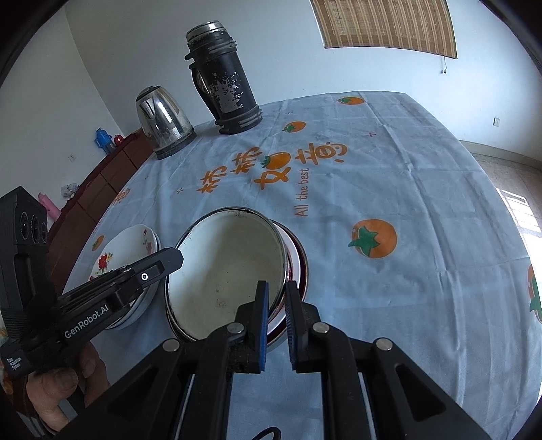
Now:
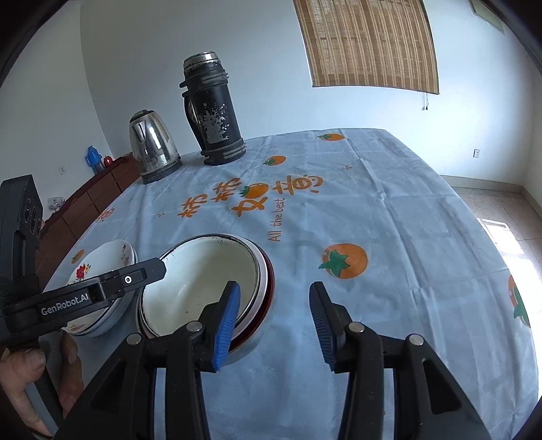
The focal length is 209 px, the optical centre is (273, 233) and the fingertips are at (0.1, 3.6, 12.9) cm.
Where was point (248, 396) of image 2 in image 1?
[280, 379]
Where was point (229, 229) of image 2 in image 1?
[253, 204]
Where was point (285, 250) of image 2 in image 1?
[313, 226]
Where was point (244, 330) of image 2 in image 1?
[282, 321]
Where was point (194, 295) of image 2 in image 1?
[221, 271]
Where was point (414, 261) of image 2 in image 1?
[442, 241]
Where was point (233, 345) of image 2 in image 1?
[271, 337]
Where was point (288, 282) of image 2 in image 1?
[318, 262]
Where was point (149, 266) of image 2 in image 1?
[165, 258]
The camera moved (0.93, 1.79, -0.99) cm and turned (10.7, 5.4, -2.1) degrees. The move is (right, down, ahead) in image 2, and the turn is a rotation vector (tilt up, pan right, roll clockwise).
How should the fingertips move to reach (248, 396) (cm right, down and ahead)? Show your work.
Same point in image 1: (280, 379)
Lens distortion: too large to triangulate
Depth by eye ≈ 13.2 cm
Right of the camera ≈ -2.1 cm
Down from the camera ≈ 13.4 cm
Offset = (right, down, depth) − fingertips = (-2.1, 13.4, 13.2) − (0.1, 3.6, 12.9) = (-2.2, 9.8, 0.3) cm
Is that point where the fingertips would close? no
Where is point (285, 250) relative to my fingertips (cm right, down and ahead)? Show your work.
Same point in image 1: (313, 226)
Lens distortion: small
Corrected for the turn = (313, 226) rotated by (-10.7, -5.4, 2.1) degrees = (293, 266)
Shift in y = 266 − 250 = 16 px
Pixels from centre = 266 − 233 = 33 px
Depth = (focal length × move down − pixels from centre × move ahead) / shift = (209 × 1.79 − 33 × (-0.99)) / 16 = (374.11 − (-32.67)) / 16 = 406.78 / 16 = 25.4 cm
Right of the camera = (x − centre x) × depth / focal length = (285 − 273) × 25.4 / 209 = 1.5 cm
Down from the camera = (y − centre y) × depth / focal length = (250 − 233) × 25.4 / 209 = 2.1 cm
Offset = (right, down, depth) − fingertips = (1.5, 2.1, 25.4) − (0.1, 3.6, 12.9) = (1.4, -1.5, 12.5) cm
Is that point where the fingertips would close? no
